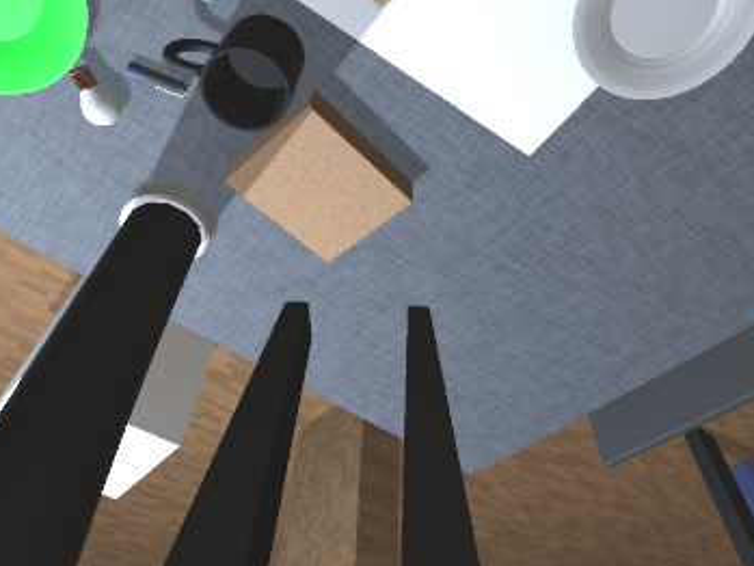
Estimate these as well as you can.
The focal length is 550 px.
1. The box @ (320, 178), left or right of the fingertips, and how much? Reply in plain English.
The lateral shift required before the jaws line up with the box @ (320, 178) is 0.072 metres left.
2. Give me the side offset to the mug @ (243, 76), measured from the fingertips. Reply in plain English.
The TCP must translate sideways to align with the mug @ (243, 76), by 0.139 metres left.
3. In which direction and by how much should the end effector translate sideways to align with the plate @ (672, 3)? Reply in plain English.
The left/right gap between the gripper fingers and the plate @ (672, 3) measures 0.217 metres right.
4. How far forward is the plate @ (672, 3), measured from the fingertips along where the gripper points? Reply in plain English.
Measured along the approach axis, the fingertips are short of the plate @ (672, 3) by 0.382 metres.
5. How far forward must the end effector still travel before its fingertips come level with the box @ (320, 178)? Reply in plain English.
Only counting the approach direction, the box @ (320, 178) is forward of the fingertip plane by 0.341 metres.
